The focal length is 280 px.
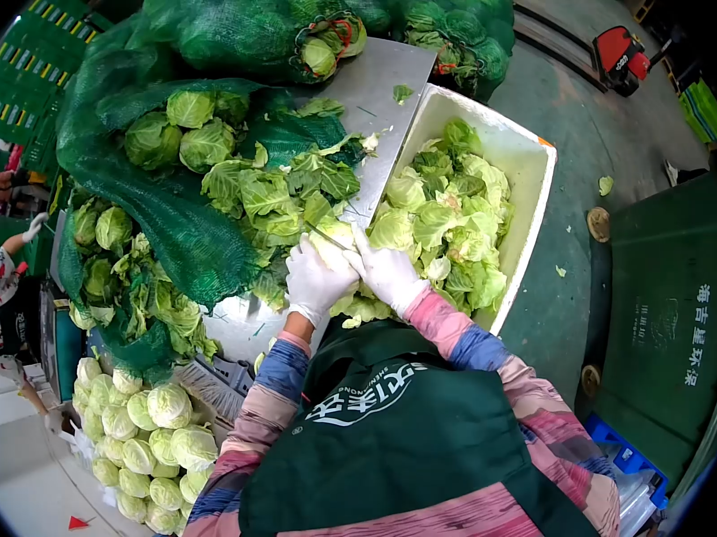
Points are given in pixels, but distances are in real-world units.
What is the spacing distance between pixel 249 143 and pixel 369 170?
314mm

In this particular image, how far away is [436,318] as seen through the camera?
1.211 feet

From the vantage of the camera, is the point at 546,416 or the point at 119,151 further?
the point at 119,151

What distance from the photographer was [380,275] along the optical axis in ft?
1.312

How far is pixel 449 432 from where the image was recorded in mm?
185

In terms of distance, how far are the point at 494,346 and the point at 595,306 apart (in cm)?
156.4

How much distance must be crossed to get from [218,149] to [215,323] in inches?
16.13

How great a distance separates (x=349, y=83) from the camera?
0.577 metres

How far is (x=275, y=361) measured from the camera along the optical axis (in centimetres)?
34.2

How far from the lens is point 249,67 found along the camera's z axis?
0.443 meters

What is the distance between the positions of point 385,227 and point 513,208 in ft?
1.697

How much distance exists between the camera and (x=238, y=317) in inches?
22.97

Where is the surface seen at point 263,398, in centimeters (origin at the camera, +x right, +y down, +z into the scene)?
(-12.3, 17.2, 31.8)

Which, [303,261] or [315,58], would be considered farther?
[315,58]

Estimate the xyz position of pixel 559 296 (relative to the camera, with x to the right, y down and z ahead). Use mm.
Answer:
(1123, 151, 1224)

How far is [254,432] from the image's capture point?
287 millimetres

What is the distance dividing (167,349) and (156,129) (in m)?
0.528

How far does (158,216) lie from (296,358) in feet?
1.281

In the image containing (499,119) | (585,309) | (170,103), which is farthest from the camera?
(585,309)

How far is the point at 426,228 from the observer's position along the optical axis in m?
0.609

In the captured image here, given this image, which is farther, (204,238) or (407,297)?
(204,238)

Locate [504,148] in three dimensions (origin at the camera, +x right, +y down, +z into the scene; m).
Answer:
(0.481, -0.392, 0.745)

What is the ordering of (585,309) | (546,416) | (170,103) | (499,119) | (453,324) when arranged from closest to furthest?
1. (546,416)
2. (453,324)
3. (170,103)
4. (499,119)
5. (585,309)
